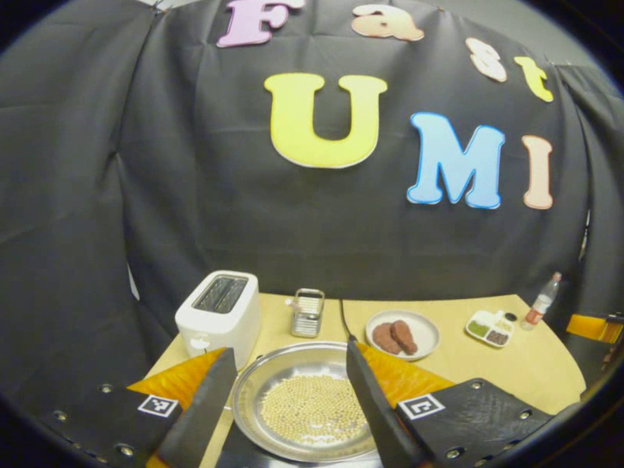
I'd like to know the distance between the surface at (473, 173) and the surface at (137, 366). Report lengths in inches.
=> ~57.4 inches
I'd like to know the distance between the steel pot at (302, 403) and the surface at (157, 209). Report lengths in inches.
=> ~29.5 inches
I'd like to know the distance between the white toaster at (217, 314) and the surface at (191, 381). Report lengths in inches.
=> ~15.8 inches
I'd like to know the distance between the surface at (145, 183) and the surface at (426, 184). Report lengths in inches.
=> ~35.2 inches
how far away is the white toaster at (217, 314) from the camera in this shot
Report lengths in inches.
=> ~17.8 inches
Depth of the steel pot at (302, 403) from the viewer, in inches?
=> ~14.3 inches
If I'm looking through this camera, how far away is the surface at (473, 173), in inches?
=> ~26.0 inches
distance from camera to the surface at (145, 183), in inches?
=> ~26.1 inches
